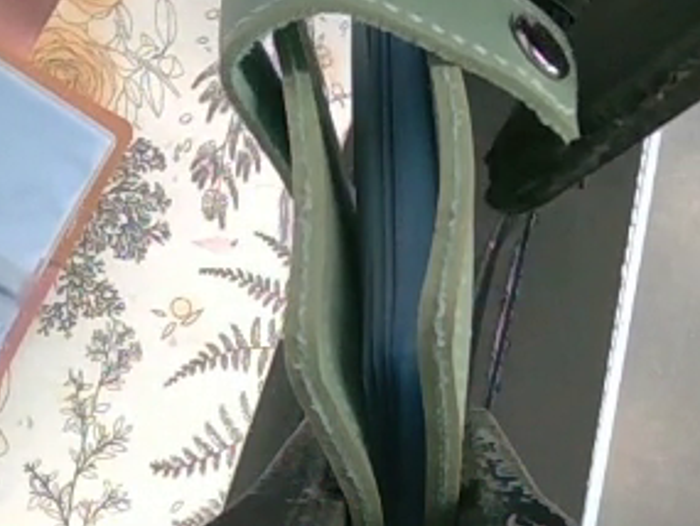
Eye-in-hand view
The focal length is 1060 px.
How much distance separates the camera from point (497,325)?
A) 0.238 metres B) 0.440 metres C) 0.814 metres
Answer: B)
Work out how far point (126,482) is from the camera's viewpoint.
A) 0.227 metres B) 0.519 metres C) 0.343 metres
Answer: C)
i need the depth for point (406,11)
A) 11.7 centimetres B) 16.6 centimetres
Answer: A)
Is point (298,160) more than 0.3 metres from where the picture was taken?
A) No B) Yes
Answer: A)
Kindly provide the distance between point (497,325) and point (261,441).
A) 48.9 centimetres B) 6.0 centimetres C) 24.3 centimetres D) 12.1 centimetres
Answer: D)
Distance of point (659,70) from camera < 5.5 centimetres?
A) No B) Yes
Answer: A)
